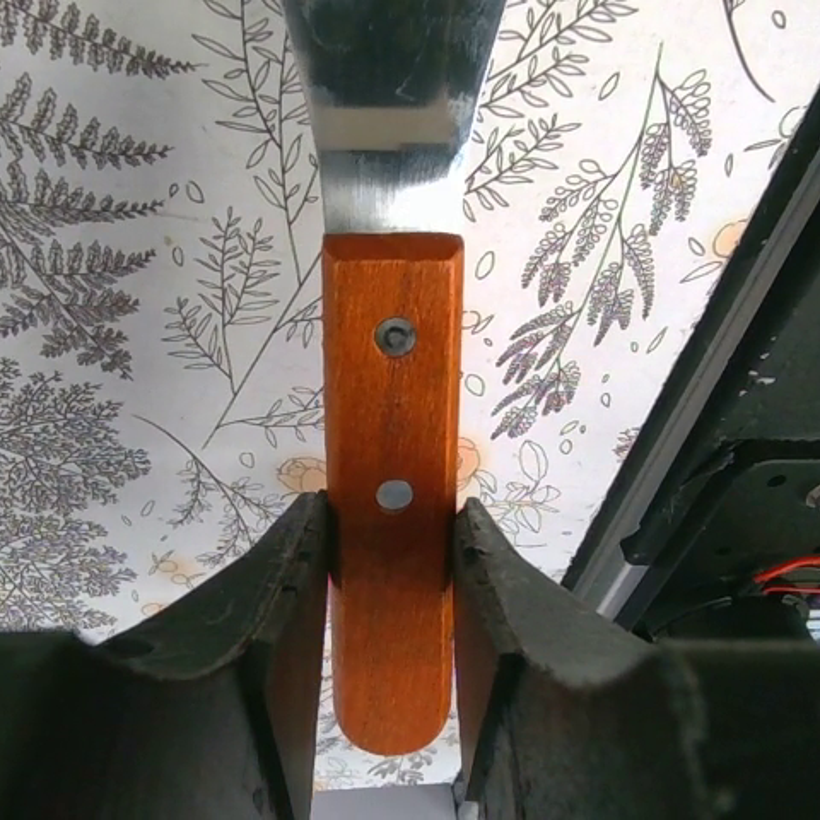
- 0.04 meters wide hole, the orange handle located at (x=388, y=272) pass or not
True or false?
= True
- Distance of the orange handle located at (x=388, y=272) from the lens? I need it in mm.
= 109
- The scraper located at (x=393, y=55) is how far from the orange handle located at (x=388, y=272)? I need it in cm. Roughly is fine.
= 3
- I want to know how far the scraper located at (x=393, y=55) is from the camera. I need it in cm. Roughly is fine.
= 10
